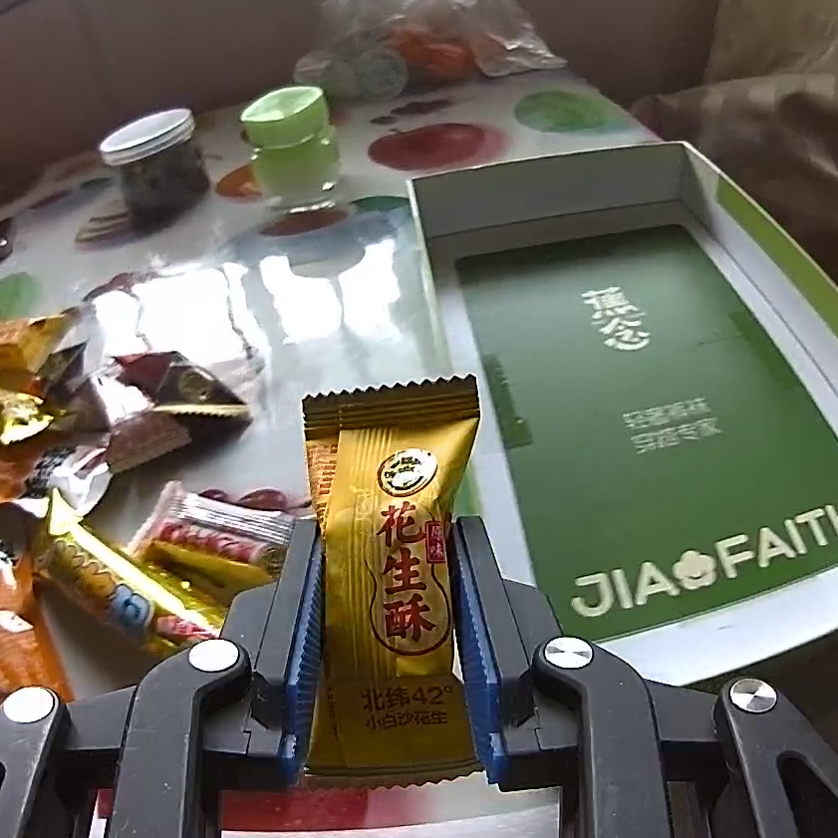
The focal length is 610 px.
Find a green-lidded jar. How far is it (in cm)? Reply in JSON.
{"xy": [289, 142], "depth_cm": 33.9}
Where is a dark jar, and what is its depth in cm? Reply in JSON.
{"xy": [153, 166], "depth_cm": 37.9}
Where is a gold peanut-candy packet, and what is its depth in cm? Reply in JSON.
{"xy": [397, 555], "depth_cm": 10.3}
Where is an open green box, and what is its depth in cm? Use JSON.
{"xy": [672, 397], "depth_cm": 20.1}
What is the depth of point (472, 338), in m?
0.24
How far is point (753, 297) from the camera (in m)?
0.23
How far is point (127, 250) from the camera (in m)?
0.37
